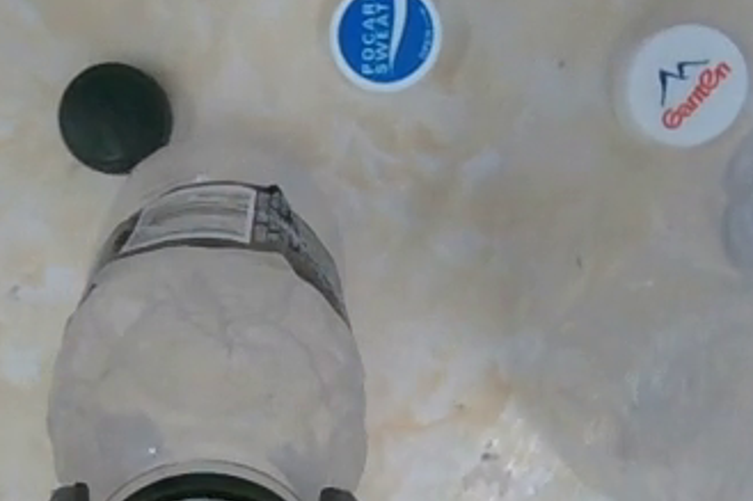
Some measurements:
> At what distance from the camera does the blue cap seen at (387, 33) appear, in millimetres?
255
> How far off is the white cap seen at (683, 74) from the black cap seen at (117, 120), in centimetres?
14.8
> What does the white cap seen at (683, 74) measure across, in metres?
0.033
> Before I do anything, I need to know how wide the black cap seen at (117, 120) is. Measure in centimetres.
3.0
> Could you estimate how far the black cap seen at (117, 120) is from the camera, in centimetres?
26.7
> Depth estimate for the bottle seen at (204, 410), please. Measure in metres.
0.145
